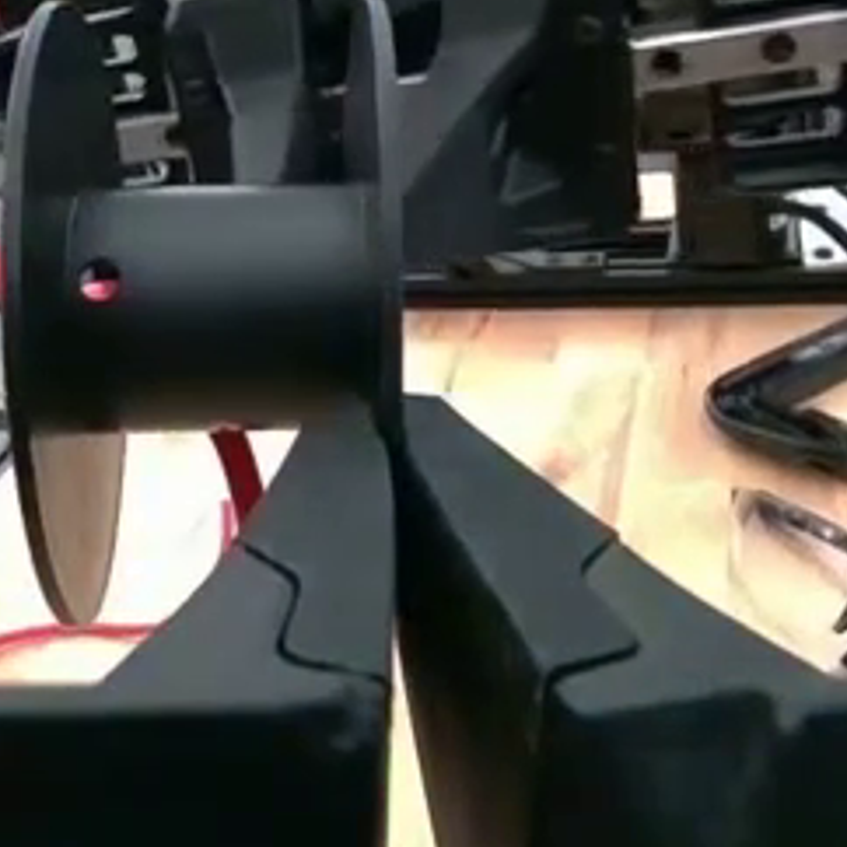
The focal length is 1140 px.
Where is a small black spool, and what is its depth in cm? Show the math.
Pixel: (197, 299)
Opposite edges: (3, 313), (399, 303)
Span in the image = sqrt((399 - 3)**2 + (313 - 303)**2) = 396 px
True span ~ 3.8 cm
Distance = focal length * true span / span in the image = 1140 * 3.8 / 396 = 10.9 cm
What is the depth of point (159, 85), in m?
0.249
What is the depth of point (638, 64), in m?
0.220
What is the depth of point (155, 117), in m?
0.246
